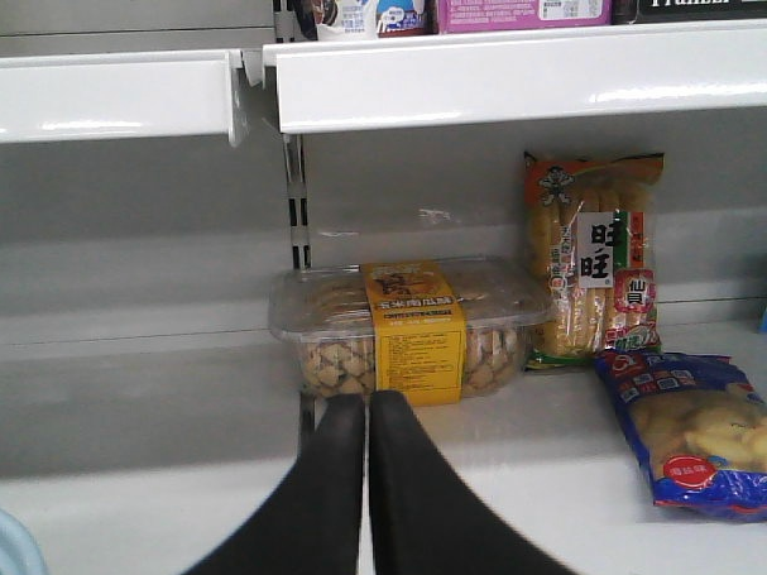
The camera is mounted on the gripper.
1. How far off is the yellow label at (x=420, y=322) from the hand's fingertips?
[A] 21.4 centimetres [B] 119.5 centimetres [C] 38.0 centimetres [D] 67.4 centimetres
C
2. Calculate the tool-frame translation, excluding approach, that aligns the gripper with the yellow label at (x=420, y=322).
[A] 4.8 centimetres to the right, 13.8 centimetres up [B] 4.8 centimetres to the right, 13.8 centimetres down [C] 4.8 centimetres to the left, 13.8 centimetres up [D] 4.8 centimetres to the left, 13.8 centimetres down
B
